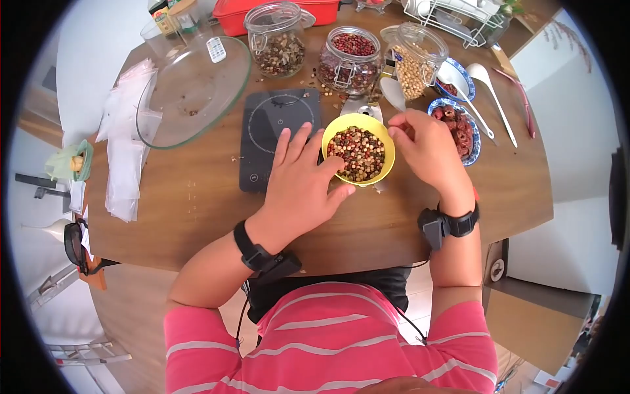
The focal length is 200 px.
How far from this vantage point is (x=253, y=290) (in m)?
0.478

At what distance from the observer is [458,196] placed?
8.57 inches

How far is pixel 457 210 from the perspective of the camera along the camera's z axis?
0.223 metres

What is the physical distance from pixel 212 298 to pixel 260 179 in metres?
0.207

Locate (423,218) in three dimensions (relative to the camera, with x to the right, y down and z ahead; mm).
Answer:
(149, 29, 251)

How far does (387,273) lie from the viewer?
1.376ft

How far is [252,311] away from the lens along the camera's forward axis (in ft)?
1.537

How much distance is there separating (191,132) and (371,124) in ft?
1.131

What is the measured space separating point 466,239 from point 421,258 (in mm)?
160

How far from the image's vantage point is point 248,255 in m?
0.237

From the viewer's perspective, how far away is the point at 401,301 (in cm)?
43.6

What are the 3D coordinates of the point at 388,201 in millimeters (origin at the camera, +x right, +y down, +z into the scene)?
(128, 7, 345)

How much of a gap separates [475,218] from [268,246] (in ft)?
0.948

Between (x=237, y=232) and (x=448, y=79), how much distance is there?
52.4 centimetres

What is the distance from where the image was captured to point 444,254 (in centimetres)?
27.1

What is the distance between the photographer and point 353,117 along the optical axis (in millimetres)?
332

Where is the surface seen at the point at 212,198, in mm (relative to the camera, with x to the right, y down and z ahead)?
(-190, 1, 333)

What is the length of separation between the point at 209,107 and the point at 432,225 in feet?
1.506
